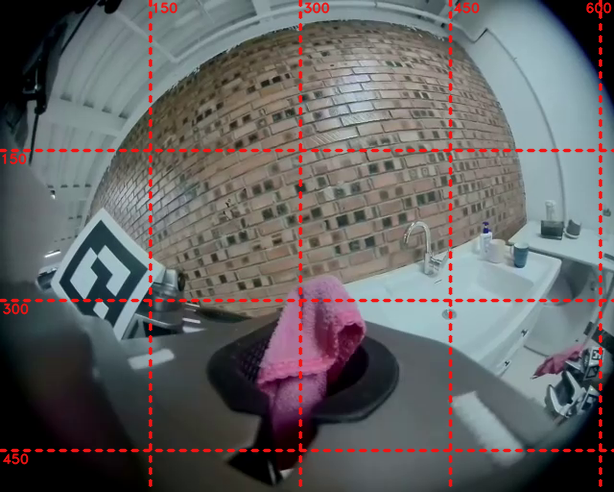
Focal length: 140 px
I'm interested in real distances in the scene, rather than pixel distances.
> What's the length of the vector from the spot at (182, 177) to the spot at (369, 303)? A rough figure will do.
42 in
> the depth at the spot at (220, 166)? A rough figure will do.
22 in
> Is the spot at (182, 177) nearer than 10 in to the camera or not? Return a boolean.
false
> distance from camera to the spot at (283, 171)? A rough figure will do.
22 in
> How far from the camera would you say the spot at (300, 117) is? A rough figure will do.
20 in
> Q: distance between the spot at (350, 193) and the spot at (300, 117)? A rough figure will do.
15 in
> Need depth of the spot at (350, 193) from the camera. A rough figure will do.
22 in
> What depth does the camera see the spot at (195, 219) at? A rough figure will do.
24 in
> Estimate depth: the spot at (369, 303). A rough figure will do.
20 in
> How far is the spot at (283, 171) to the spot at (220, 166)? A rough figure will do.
12 in
